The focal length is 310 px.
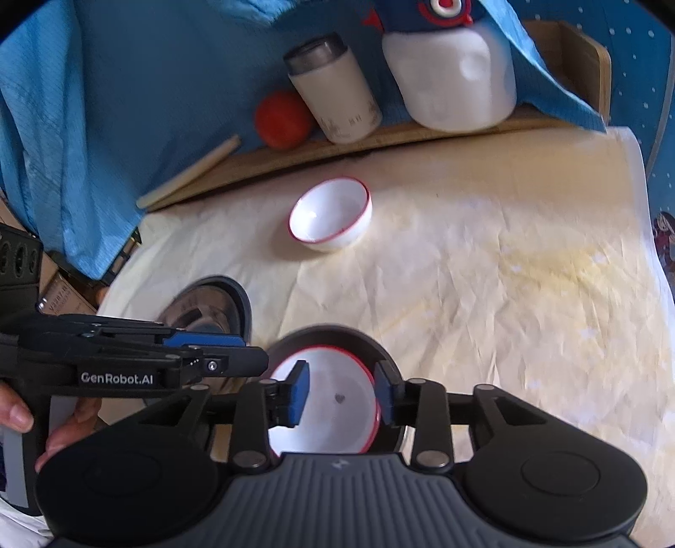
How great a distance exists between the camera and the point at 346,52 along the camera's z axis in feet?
0.721

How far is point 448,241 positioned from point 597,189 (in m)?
0.155

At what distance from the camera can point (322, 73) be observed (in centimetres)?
22.5

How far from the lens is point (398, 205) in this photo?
312 mm

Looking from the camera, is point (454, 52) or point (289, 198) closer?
point (454, 52)

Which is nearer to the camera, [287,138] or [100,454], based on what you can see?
[100,454]

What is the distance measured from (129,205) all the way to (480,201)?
55.8 centimetres

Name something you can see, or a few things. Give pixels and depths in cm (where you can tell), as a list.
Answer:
- white red-rimmed plate (333,413)
- grey metal dish (338,331): 20.8 cm
- small white red-rimmed bowl (331,219): 33.6 cm

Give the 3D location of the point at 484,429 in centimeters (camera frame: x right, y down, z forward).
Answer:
(3.7, 3.6, 6.9)

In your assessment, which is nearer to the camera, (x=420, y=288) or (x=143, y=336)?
(x=143, y=336)

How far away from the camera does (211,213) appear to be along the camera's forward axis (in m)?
0.462

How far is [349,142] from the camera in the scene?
29.5 cm

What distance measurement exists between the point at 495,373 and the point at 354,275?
0.154 meters

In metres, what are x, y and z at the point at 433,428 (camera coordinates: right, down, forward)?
(0.022, 0.032, 0.067)

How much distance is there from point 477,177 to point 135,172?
52.2 centimetres

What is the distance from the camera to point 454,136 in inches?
10.53

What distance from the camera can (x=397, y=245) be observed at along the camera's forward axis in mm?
287

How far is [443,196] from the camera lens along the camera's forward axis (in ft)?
0.964
